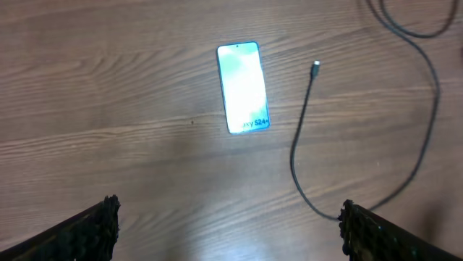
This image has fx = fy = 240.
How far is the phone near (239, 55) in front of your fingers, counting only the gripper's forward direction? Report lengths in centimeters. 36.3
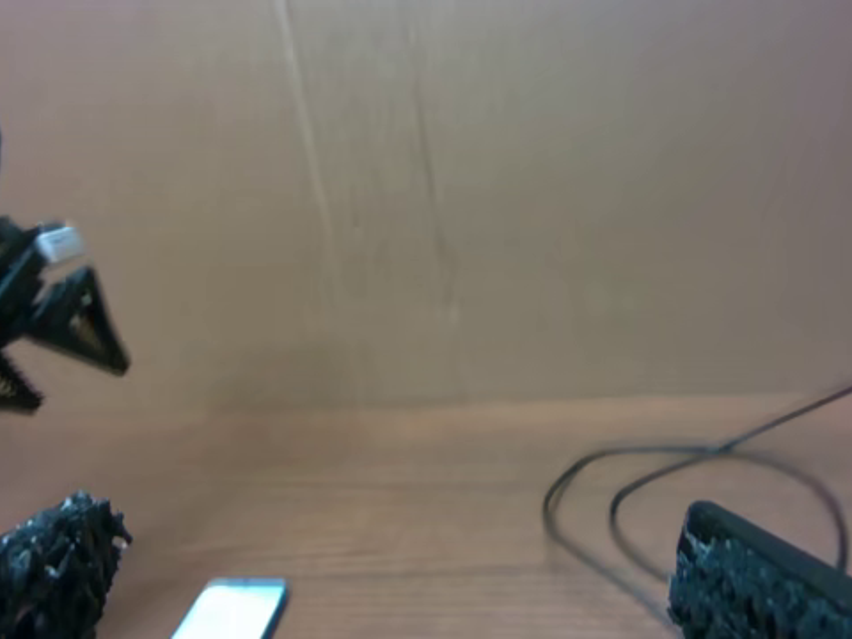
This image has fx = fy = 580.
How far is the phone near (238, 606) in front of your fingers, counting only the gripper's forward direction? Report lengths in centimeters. 23.2
